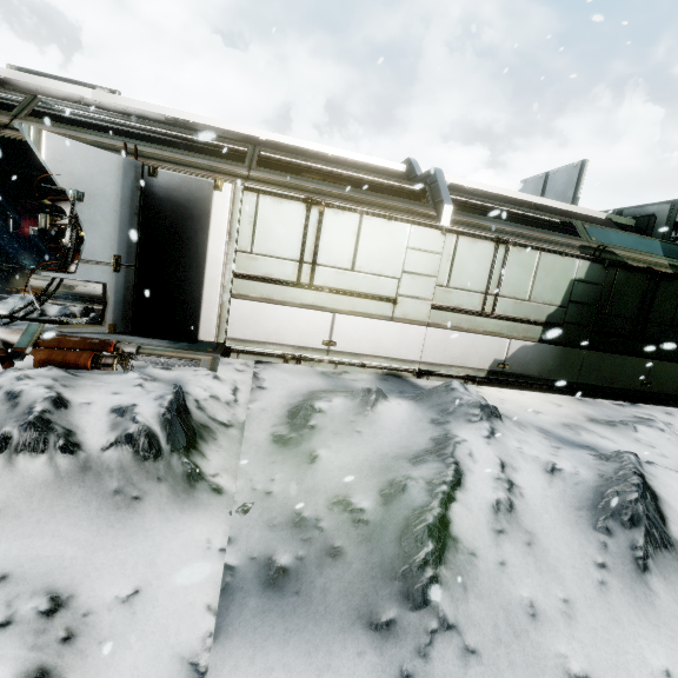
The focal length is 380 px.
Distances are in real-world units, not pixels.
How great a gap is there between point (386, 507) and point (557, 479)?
2018 millimetres

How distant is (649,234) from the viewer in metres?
10.5

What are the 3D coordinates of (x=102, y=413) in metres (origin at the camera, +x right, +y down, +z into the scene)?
(-2.16, 0.68, 3.48)

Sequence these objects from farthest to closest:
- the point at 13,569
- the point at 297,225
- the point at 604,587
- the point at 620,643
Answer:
the point at 297,225, the point at 604,587, the point at 620,643, the point at 13,569

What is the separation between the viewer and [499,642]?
2579 mm

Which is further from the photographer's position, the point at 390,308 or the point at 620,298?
the point at 620,298

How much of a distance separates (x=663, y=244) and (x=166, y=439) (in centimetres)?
1128

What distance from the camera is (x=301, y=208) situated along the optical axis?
20.8 ft

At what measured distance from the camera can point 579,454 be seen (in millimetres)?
4585

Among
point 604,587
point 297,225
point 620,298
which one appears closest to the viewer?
point 604,587

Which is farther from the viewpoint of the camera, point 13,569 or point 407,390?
point 407,390

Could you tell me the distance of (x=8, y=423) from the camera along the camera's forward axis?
121 inches

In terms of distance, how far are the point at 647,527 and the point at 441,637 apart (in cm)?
239

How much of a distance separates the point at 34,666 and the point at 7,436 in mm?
1688

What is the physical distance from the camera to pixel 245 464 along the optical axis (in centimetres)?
415

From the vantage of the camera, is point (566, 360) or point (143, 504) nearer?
point (143, 504)

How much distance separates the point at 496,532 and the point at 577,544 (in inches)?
31.5

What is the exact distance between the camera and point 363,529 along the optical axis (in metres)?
3.23

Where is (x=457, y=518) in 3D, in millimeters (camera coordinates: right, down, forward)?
(1036, 1563, 3283)

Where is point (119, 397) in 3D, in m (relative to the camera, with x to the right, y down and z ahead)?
(-2.16, 0.57, 3.73)

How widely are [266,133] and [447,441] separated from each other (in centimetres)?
813

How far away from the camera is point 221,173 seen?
6.40 m

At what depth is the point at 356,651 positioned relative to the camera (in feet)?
8.16
